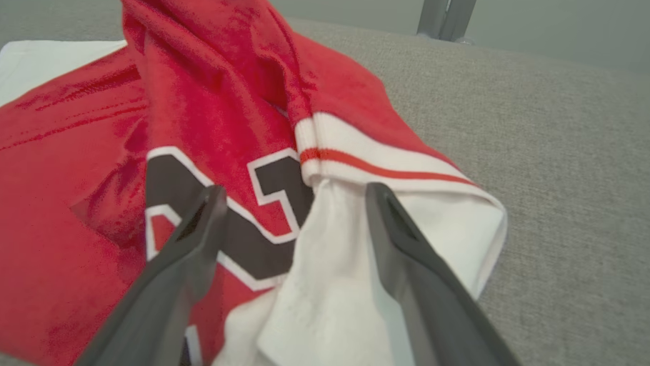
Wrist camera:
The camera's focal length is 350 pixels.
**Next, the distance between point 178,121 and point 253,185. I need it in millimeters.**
33

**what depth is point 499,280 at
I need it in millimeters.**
145

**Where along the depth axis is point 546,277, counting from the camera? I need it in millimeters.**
147

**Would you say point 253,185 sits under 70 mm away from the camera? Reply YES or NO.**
NO

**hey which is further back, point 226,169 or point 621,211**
point 621,211

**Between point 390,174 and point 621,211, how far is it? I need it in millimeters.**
127

